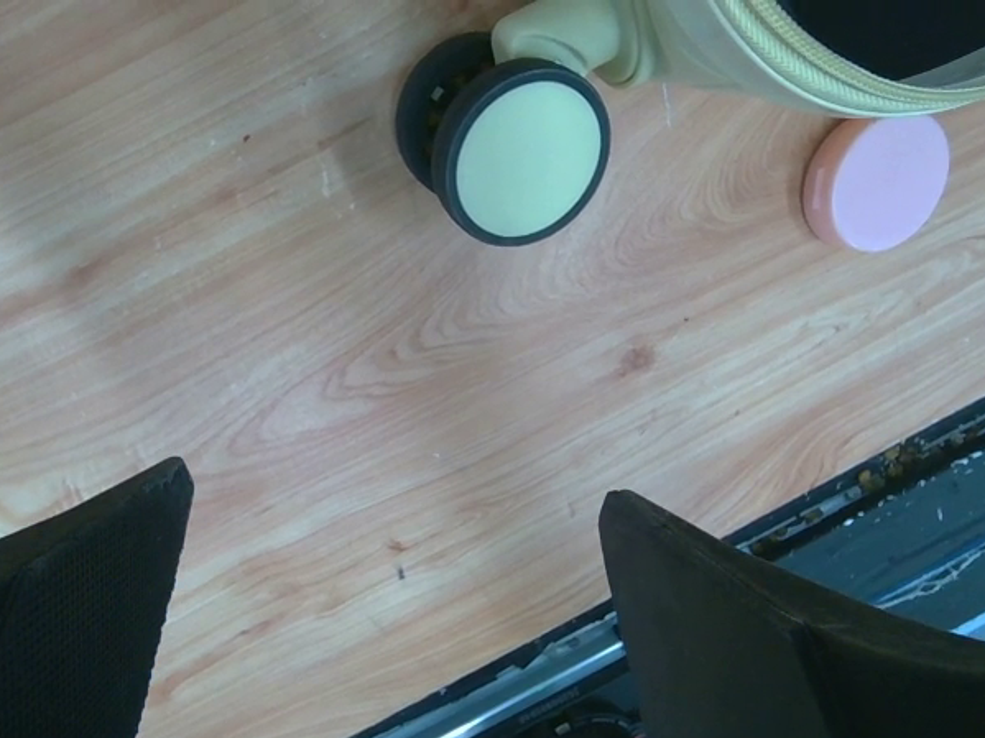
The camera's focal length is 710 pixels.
Input: Fingertips to the wheel @ (518,152), what's the distance in millimeters?
Output: about 113 millimetres
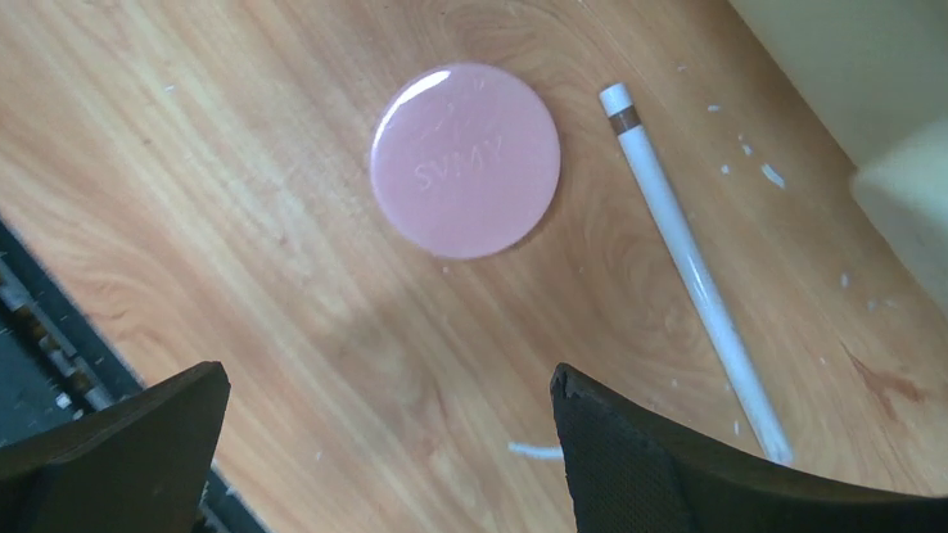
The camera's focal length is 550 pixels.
Input: Fingertips to the pink round disc @ (465,159), what's the distance in millimeters?
Output: about 66 millimetres
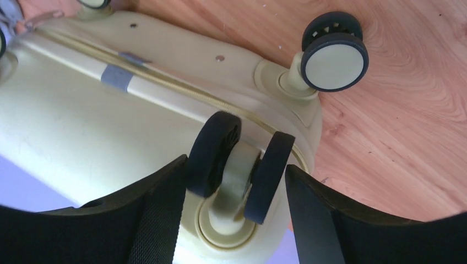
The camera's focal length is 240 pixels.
Input: Fingertips to the zip @ (182,87), what's the distance in millimeters?
Output: about 99 millimetres
